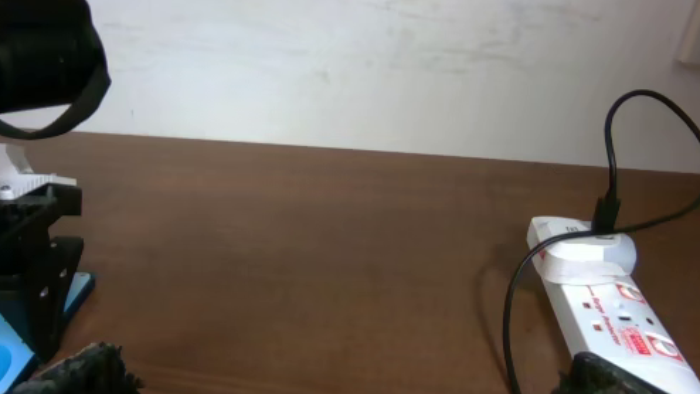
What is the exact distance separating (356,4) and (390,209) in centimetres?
25.0

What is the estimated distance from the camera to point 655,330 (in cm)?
31.1

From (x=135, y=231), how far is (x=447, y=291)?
11.64 inches

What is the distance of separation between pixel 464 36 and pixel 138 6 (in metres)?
0.402

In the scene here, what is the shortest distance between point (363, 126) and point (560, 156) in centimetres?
26.6

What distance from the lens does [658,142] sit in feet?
1.943

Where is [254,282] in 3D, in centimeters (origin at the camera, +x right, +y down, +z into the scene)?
(-7.9, 7.1, 37.9)

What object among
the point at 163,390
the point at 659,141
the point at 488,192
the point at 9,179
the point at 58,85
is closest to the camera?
the point at 58,85

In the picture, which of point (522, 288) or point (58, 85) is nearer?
point (58, 85)

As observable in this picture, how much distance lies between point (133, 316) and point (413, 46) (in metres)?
0.427

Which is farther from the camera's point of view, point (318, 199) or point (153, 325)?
point (318, 199)

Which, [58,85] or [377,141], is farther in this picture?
[377,141]

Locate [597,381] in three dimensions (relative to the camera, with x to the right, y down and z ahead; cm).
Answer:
(4.5, 3.4, 8.3)

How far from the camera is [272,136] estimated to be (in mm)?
636

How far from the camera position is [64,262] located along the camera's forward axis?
283 millimetres

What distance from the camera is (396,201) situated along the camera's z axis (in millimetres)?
509

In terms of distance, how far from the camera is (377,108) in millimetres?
604

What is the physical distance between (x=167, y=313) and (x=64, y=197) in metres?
0.112

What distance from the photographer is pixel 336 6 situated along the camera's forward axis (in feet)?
1.807

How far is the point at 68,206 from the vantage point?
12.99 inches

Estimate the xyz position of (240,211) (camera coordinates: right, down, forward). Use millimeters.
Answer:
(-114, 16, 478)

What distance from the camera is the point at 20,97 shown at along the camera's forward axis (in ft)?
0.827

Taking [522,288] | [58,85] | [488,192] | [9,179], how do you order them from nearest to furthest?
1. [58,85]
2. [9,179]
3. [522,288]
4. [488,192]
